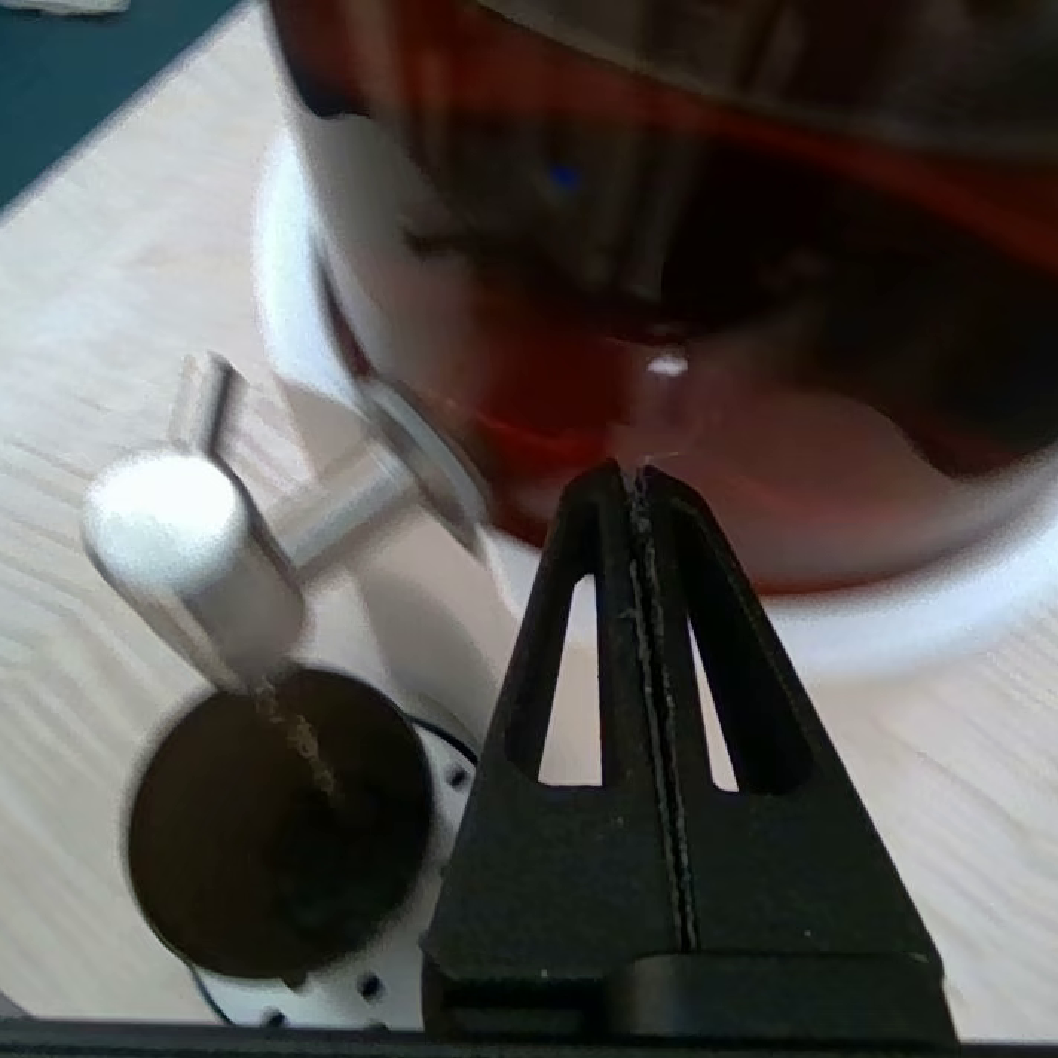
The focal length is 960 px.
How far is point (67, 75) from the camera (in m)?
0.956
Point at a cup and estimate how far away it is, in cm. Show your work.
Position in the image: (277, 823)
Edge pixels: (129, 805), (431, 843)
Size in the image = √((431 − 129)² + (843 − 805)²) = 304 px
Real size ≈ 7.5 cm
Distance from the camera = focal length × real size ÷ size in the image = 960 × 7.5 ÷ 304 = 23.7 cm
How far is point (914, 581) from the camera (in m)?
0.177
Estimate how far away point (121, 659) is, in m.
0.406
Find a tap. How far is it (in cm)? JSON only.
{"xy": [192, 572], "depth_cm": 13.8}
